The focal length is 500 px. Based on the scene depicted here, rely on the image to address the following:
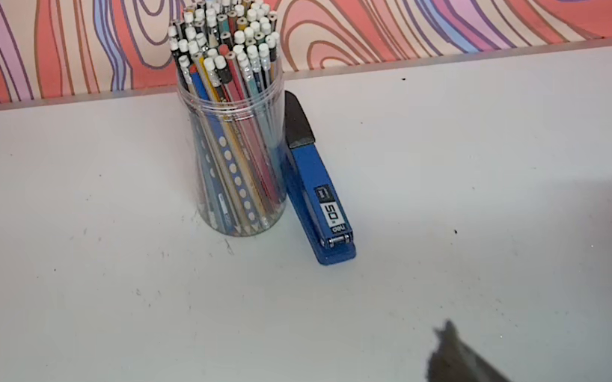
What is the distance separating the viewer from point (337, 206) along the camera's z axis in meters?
0.447

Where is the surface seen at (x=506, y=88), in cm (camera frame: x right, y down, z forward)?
(20.6, -10.9, 60.6)

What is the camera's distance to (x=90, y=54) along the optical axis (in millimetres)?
566

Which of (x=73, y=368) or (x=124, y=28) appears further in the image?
(x=124, y=28)

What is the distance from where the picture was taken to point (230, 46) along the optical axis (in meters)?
0.335

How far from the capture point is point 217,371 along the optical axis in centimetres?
40.1

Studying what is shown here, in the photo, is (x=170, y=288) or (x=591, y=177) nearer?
(x=170, y=288)

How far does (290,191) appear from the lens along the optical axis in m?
0.488

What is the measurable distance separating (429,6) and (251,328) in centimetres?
40.3

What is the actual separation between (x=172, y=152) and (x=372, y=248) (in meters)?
0.216

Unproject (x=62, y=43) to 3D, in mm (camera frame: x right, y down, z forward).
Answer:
(-293, -163, 546)

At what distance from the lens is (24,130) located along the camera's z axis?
54.3 centimetres

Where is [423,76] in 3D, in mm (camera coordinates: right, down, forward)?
(127, -126, 615)

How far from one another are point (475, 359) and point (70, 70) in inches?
19.40

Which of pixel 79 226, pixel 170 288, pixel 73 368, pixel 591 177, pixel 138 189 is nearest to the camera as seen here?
pixel 73 368

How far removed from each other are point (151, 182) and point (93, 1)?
213 mm

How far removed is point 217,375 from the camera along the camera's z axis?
39.9cm

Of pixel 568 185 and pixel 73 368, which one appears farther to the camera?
pixel 568 185

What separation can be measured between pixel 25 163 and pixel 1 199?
49 mm

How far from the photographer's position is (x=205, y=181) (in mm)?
435

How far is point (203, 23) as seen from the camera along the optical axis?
1.114 feet

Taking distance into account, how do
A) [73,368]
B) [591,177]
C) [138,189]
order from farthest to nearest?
1. [591,177]
2. [138,189]
3. [73,368]

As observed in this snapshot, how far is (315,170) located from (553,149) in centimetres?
23.6
